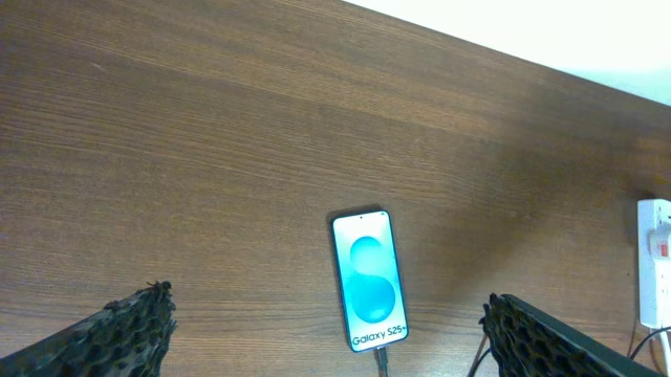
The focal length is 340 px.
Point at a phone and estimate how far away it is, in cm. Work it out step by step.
Location: (371, 289)
Opposite edges: (360, 214), (380, 345)
Size in the image = √((380 - 360)² + (345 - 214)²) = 133 px
True size ≈ 15.6 cm
Distance from the camera = focal length · true size / size in the image = 340 · 15.6 / 133 = 39.9 cm
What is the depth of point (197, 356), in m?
0.347
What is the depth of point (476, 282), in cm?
45.9
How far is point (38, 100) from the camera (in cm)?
33.3
